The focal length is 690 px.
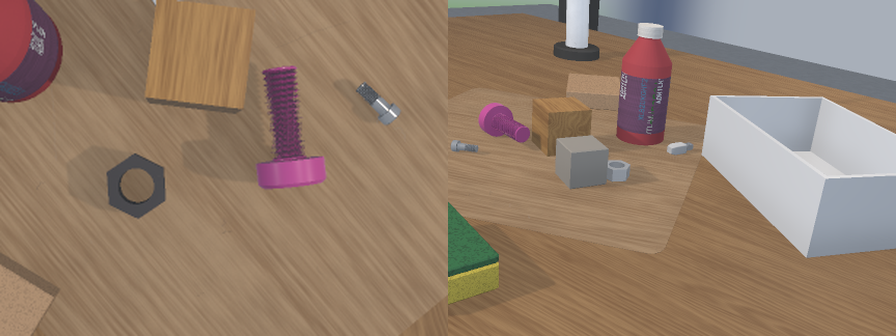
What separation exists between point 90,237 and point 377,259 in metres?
0.17

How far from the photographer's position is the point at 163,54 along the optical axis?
35.4cm

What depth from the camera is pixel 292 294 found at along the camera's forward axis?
41.4 cm

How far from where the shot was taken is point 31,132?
1.315 feet

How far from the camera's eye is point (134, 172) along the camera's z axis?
406 millimetres

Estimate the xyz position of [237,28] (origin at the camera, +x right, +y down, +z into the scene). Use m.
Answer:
(0.007, -0.072, 0.356)

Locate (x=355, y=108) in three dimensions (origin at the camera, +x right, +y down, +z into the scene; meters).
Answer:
(0.077, -0.035, 0.413)

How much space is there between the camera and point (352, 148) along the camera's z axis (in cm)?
41.3

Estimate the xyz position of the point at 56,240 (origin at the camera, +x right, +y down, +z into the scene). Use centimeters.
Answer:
(-9.9, 4.3, 40.4)

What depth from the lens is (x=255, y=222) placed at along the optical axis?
16.18 inches

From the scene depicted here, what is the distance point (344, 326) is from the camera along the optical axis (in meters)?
0.42

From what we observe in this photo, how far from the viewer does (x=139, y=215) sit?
0.39m

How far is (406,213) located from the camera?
41.6 cm
